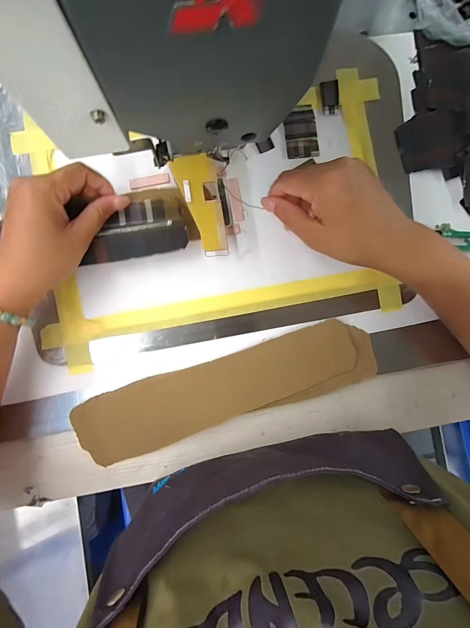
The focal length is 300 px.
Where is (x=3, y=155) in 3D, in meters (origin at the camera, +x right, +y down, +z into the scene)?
(-0.240, -0.164, 0.309)

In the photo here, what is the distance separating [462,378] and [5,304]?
0.458 metres

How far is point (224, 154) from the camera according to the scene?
0.946ft

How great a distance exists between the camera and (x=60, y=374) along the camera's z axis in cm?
30.3

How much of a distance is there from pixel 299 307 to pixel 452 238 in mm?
187

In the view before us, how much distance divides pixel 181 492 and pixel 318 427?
0.535 feet

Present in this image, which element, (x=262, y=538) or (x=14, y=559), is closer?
(x=262, y=538)

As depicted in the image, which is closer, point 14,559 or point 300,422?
point 300,422

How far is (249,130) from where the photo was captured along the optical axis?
0.198 meters

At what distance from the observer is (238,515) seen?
21.0cm

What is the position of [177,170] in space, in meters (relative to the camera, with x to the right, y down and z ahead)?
(-0.056, -0.139, 0.289)

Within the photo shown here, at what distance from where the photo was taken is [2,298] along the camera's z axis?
0.236m

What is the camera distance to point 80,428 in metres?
0.299

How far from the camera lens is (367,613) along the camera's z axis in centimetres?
15.9

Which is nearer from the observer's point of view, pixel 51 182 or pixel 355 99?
pixel 51 182

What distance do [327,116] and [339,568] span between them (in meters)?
0.402

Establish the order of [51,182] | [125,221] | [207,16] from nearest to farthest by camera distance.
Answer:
[207,16], [51,182], [125,221]

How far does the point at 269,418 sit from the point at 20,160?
37.8cm

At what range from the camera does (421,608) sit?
0.157 metres

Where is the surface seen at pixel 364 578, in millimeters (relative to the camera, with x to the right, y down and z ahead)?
(75, 154, 173)

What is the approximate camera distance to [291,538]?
7.78 inches

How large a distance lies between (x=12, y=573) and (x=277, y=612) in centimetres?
75.3

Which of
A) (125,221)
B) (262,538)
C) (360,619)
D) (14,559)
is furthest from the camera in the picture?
(14,559)
